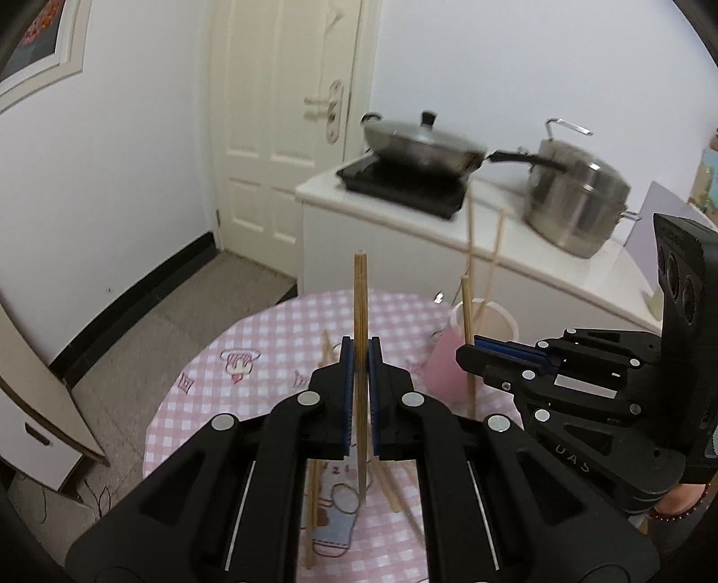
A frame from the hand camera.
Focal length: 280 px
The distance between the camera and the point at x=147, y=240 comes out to 116 centimetres.
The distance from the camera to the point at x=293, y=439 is 6 centimetres.
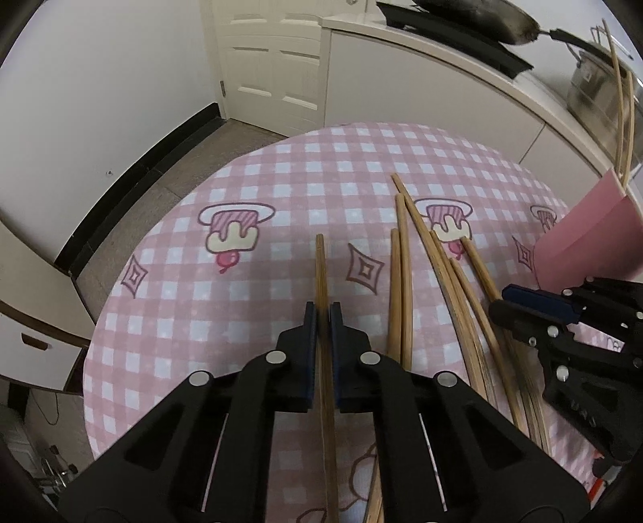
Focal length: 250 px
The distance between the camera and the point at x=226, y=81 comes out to 110 centimetres.
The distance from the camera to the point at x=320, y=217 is 16 centimetres.
